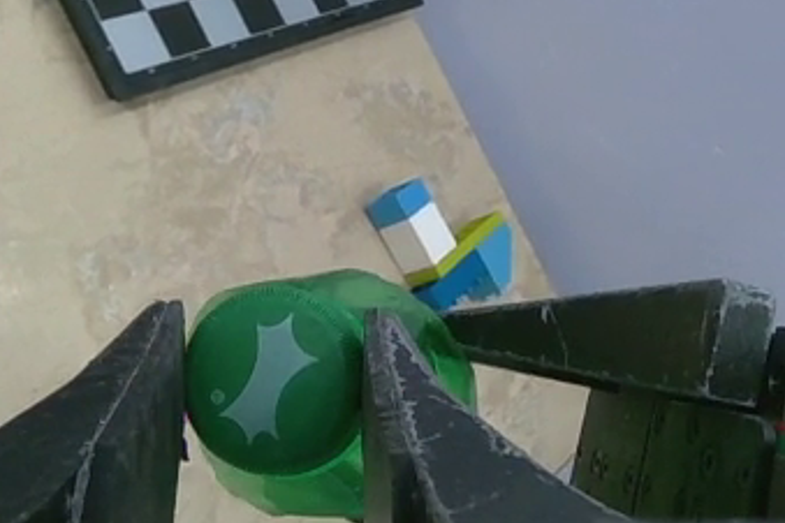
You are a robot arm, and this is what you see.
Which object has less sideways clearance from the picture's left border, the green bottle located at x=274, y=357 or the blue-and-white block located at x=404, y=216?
The green bottle.
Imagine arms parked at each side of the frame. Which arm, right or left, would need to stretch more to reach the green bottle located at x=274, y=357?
Right.
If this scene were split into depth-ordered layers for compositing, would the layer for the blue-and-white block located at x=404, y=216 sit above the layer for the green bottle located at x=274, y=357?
No.
